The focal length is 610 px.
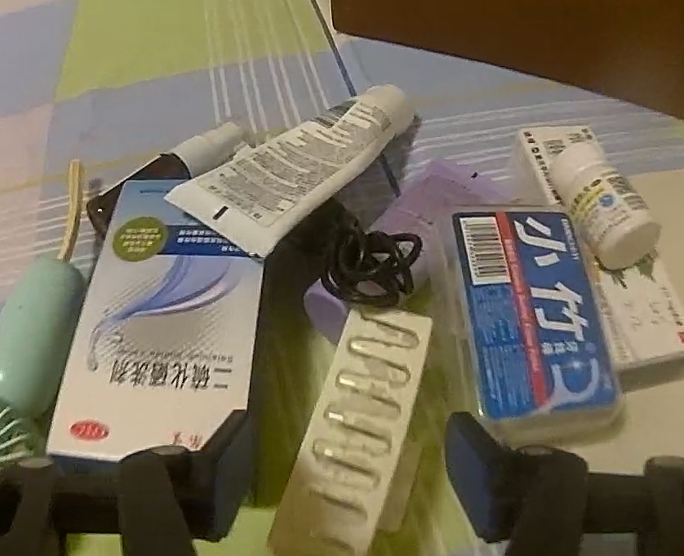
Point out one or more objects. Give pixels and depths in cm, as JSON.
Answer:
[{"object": "flat white box", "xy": [654, 322], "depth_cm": 20.4}, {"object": "white tube", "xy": [294, 166], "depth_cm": 24.2}, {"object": "checked tablecloth", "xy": [171, 28], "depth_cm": 37.5}, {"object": "blue-and-white medicine box", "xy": [160, 322], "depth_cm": 19.6}, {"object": "white pill bottle", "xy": [605, 206], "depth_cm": 20.6}, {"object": "mint brush", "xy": [0, 388], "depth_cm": 18.9}]

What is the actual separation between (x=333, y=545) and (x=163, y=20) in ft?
1.19

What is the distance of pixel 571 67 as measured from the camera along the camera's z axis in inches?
12.45

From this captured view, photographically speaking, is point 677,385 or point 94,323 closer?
point 94,323

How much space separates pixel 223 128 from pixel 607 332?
0.649 feet

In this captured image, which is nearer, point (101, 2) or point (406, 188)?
point (406, 188)

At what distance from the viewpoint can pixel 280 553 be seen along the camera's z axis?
147 mm

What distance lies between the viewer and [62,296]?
21.8 centimetres

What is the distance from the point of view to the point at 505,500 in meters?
0.10

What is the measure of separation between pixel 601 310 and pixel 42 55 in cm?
37.7

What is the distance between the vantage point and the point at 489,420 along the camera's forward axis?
17.9 cm

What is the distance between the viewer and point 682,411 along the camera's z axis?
21.0 centimetres

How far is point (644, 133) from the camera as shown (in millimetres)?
304

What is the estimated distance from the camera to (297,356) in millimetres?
232

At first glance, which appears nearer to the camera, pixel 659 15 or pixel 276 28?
pixel 659 15

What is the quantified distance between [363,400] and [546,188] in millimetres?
127

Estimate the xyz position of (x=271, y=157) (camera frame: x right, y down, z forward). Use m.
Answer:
(-0.029, -0.049, 0.244)

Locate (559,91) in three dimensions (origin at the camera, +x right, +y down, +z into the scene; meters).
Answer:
(0.125, -0.108, 0.325)
